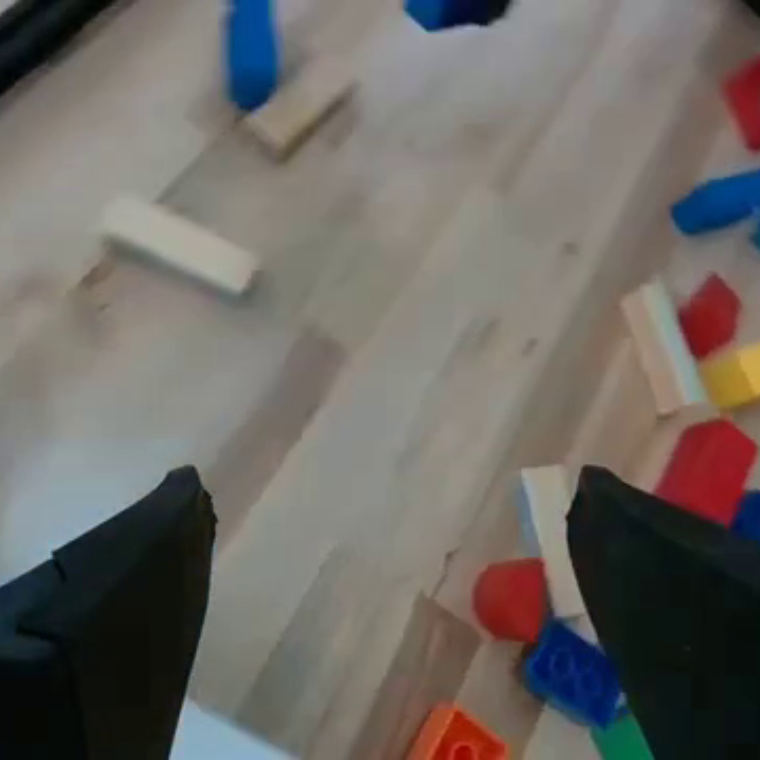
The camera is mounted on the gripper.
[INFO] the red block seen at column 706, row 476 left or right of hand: Right
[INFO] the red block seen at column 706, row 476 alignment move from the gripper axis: Right: 19.4 cm, down: 11.5 cm
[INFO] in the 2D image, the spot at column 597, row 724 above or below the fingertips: Below
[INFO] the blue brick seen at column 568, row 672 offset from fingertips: Right: 10.4 cm, down: 18.1 cm, forward: 15.9 cm
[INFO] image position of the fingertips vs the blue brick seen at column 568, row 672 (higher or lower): Higher
